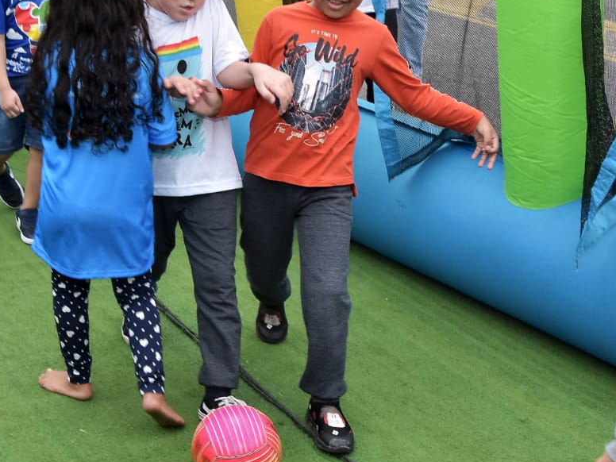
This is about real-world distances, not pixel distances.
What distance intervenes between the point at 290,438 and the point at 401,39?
2.16 metres

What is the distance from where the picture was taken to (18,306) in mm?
4606

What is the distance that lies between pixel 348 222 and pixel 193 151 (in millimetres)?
578

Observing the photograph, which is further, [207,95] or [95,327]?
[95,327]

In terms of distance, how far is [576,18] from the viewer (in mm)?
4224

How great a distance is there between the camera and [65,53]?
10.9 ft

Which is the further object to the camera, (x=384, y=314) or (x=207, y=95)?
(x=384, y=314)

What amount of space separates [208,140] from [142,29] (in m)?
0.46

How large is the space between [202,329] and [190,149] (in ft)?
2.04

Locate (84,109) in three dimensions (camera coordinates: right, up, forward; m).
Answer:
(-0.69, 0.37, 3.32)

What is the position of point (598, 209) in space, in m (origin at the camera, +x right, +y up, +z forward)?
(1.11, 0.08, 4.22)

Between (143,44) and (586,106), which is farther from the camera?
(586,106)

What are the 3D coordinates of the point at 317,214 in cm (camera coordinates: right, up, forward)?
(3, 5, 368)

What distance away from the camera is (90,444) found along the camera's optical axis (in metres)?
3.66

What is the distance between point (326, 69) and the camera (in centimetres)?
362

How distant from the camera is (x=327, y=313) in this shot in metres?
3.64

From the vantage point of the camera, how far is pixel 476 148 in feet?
13.3

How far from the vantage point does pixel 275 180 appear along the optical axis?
3.70 m

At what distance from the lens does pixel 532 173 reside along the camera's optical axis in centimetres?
447

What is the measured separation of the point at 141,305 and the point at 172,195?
1.28 feet

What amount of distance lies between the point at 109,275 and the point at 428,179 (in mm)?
1915
